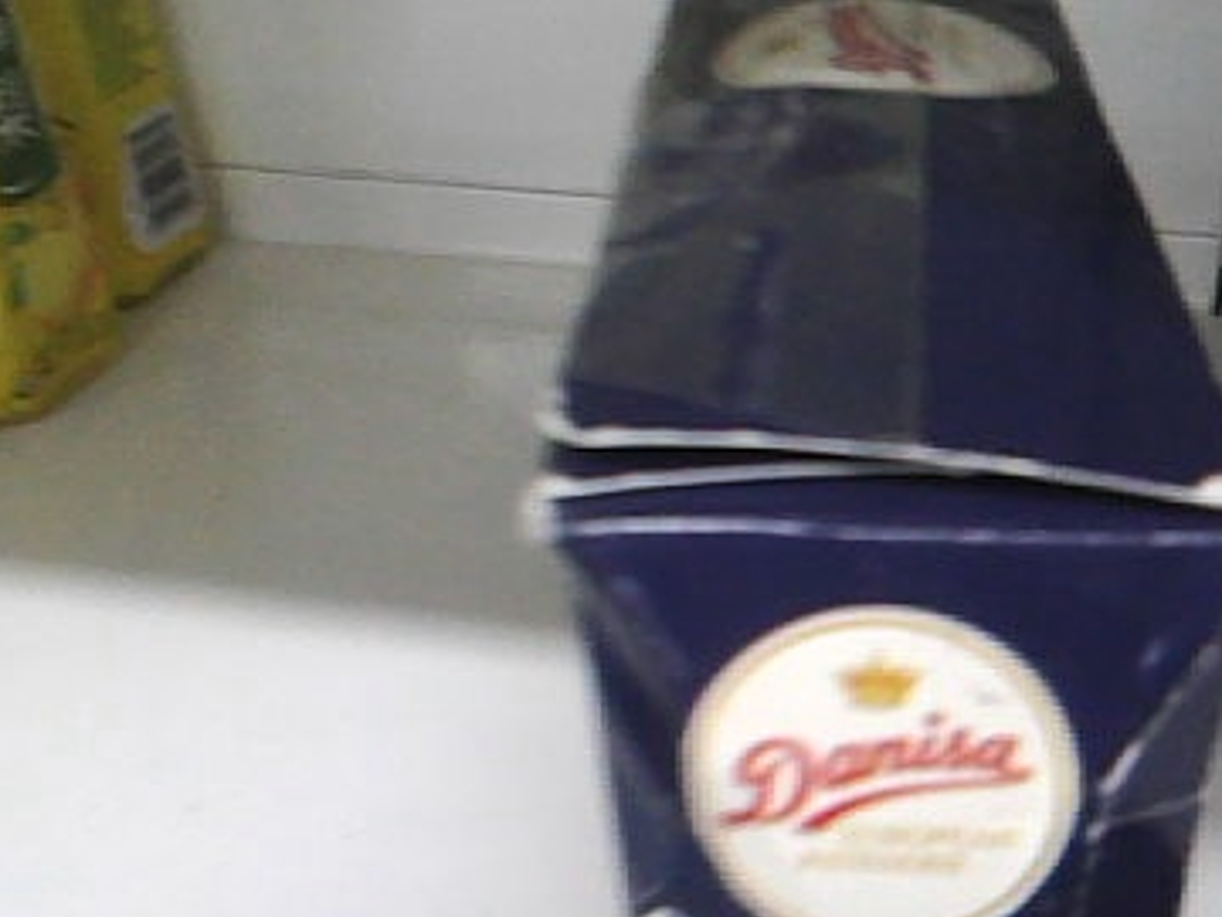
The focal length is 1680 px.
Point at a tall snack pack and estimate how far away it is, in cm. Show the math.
Pixel: (904, 504)
Opposite edges: (597, 701), (1199, 785)
Apparent size = √((1199 - 597)² + (785 - 701)²) = 608 px
True size ≈ 3.7 cm
Depth = focal length × true size / apparent size = 1680 × 3.7 / 608 = 10.2 cm
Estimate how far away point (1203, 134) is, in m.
0.38
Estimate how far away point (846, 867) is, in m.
0.11
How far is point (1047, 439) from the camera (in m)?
0.10
